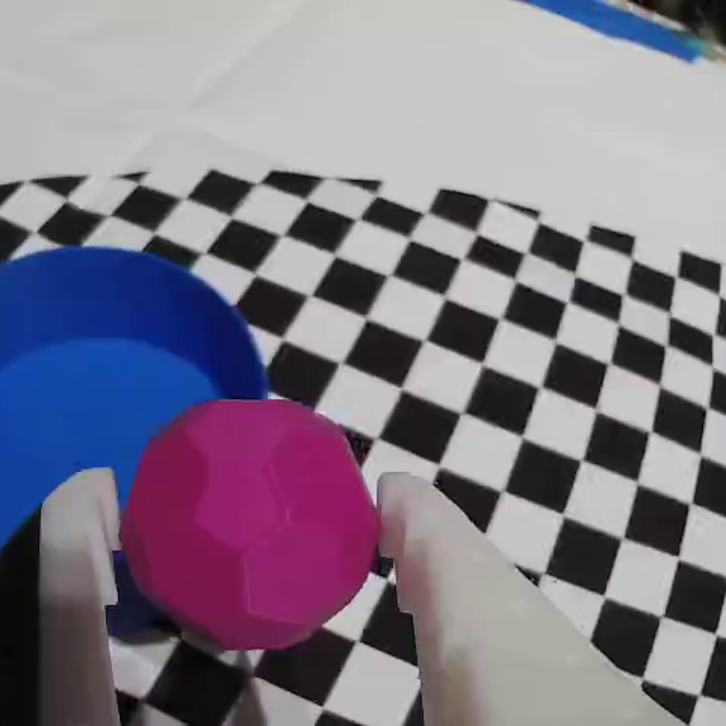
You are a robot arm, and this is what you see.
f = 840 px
(1) What does the pink ball at (251, 522) measure across?
A: 6.0 centimeters
B: 3.8 centimeters
C: 2.4 centimeters
Solution: B
(2) How far is the box at (47, 407) away from the pink ball at (251, 522)?
A: 14.9 centimeters
B: 8.6 centimeters
Solution: A
(3) Camera distance of the pink ball at (251, 522)?
A: 10.9 centimeters
B: 6.1 centimeters
Solution: A
